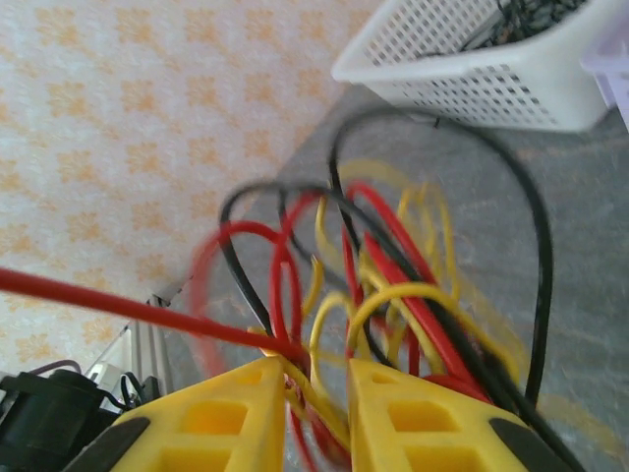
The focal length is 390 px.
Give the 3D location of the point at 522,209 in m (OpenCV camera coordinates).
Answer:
(0.146, -0.016, 0.274)

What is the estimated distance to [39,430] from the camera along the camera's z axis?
1.043 feet

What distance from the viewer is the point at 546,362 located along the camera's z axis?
0.679 feet

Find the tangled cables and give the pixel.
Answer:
(403, 285)

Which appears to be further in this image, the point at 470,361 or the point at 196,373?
the point at 196,373

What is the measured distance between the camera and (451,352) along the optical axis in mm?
93

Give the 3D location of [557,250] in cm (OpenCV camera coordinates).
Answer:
(15.0, 1.1, 23.9)

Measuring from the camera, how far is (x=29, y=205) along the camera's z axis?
559mm

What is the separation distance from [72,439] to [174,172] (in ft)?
1.346

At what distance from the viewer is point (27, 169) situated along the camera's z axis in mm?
545

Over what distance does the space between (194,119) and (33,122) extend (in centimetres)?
21.7

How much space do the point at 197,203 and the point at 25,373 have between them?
376mm

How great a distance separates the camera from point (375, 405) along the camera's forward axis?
0.068 m

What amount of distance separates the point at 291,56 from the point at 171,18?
0.195m

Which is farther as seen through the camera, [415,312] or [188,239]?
[188,239]

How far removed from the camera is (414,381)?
3.04 inches

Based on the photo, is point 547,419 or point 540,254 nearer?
point 547,419

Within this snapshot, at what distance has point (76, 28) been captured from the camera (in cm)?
52.0
